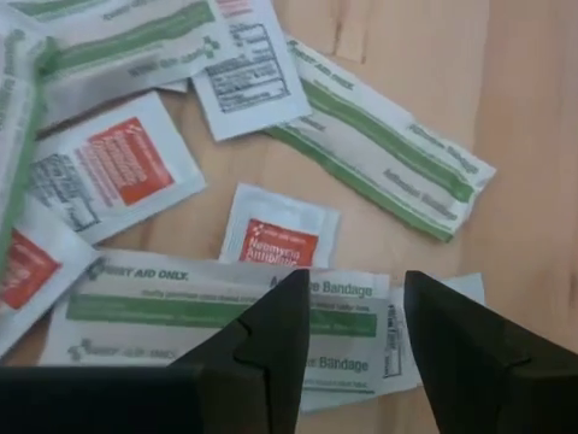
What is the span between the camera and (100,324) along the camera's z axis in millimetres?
110

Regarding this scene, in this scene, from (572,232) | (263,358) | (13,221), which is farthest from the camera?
(572,232)

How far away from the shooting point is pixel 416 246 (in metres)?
0.124

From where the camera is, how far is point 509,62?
5.51 inches

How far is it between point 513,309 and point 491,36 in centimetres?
10.0

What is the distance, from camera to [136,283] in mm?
113

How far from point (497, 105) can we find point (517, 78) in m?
0.015

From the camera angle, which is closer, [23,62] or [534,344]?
[534,344]

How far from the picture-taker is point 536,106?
0.138 metres

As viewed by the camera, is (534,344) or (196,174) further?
(196,174)

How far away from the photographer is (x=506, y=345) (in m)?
0.062

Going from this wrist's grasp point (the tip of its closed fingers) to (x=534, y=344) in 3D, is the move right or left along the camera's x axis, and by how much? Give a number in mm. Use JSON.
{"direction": "right", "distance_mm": 21}

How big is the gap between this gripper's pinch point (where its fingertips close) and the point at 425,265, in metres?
0.030

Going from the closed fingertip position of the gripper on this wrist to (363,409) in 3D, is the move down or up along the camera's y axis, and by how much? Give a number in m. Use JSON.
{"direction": "down", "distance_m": 0.038}

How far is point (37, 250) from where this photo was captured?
0.365 ft

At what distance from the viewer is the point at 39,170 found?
0.114m

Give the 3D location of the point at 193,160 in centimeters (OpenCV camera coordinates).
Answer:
(-2.8, -1.7, 12.0)

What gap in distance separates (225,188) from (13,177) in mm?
56

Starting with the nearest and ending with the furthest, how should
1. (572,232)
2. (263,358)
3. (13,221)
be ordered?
1. (263,358)
2. (13,221)
3. (572,232)

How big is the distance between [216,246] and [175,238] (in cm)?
1.2

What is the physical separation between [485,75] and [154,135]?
11.7 centimetres

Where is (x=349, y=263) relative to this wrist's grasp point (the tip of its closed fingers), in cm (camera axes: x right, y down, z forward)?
(-0.1, -0.4, 1.3)

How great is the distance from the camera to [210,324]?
0.113 meters

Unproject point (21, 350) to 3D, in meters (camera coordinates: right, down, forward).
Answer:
(-0.070, 0.035, 0.107)

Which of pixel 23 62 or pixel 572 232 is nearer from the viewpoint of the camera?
pixel 23 62

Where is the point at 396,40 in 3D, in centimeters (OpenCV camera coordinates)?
(3.8, -6.2, 13.5)

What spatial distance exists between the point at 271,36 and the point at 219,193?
0.178ft
